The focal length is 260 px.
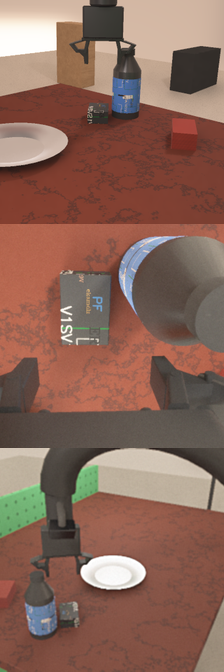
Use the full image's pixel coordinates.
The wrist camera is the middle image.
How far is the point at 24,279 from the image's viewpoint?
0.24 meters

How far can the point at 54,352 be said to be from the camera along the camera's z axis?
26.8cm

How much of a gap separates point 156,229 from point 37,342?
0.514 ft

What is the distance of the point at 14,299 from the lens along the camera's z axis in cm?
24.6

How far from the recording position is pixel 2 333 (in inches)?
10.09

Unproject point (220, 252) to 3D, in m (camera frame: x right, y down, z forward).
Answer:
(0.054, -0.041, 0.131)

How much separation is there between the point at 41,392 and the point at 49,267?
13.4 cm

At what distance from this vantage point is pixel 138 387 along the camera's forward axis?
0.29 metres

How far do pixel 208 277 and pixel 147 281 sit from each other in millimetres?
32

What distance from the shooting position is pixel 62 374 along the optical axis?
0.28 metres

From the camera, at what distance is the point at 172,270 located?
0.421 feet

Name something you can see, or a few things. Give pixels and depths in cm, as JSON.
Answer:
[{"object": "box", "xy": [85, 306], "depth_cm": 22.6}, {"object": "bottle", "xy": [181, 292], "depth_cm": 12.2}]

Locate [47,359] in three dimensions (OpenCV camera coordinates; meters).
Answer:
(-0.067, 0.025, 0.270)

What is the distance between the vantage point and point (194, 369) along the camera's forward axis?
0.29 metres
